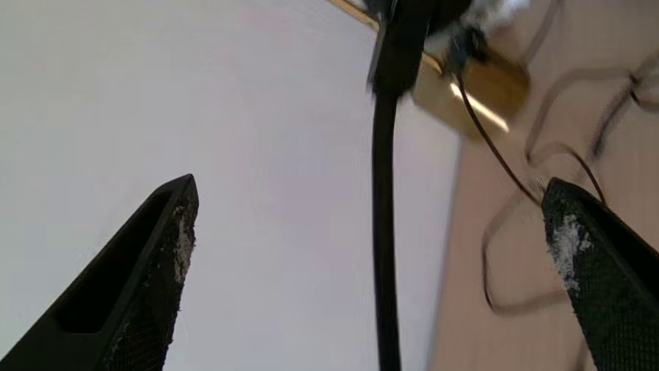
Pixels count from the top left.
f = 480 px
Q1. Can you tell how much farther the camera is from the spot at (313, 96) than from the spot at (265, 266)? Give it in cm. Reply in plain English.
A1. The spot at (313, 96) sits 10.7 centimeters further back.

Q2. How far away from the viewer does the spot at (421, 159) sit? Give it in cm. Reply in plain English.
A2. The camera is 66.1 centimeters from the spot at (421, 159).

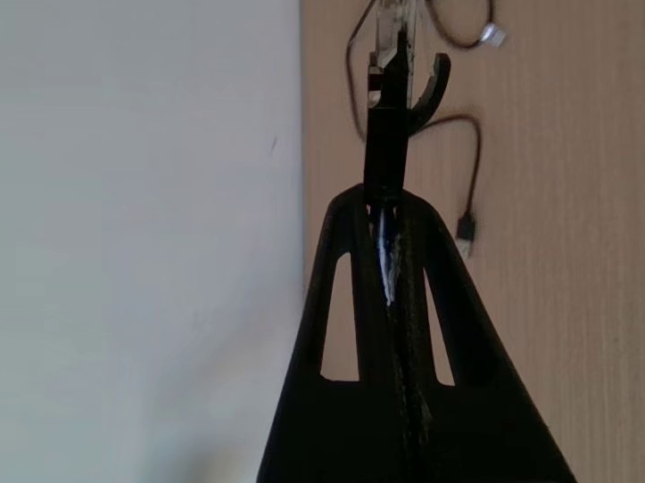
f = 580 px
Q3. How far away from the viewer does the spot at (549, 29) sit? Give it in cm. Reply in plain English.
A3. The camera is 37.6 centimeters from the spot at (549, 29).

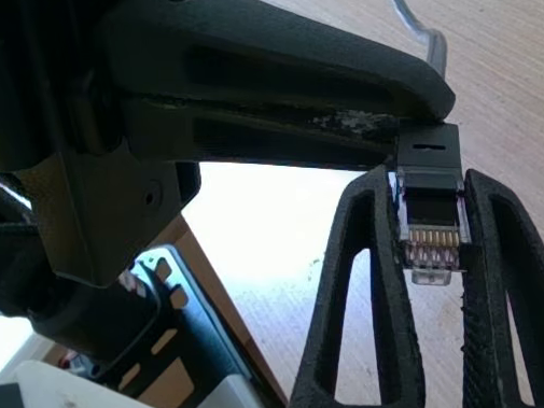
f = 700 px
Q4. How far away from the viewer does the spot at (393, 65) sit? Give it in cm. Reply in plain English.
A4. The camera is 13.9 centimeters from the spot at (393, 65).

